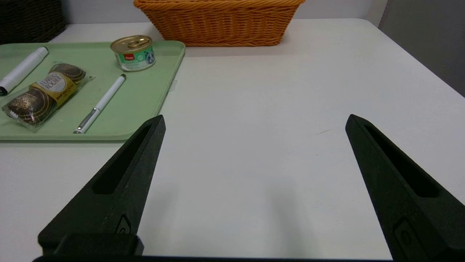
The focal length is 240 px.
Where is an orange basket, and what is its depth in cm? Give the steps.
Pixel: (222, 22)
Opposite edges: (152, 23), (289, 23)
Span in the image = 289 - 152 = 137 px
Real span ≈ 24.0 cm
Distance from the camera = focal length × real span / span in the image = 240 × 24.0 / 137 = 42.0 cm
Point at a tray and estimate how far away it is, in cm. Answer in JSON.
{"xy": [145, 98], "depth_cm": 31.8}
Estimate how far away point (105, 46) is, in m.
0.45
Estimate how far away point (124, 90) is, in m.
0.34
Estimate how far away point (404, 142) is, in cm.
25.1
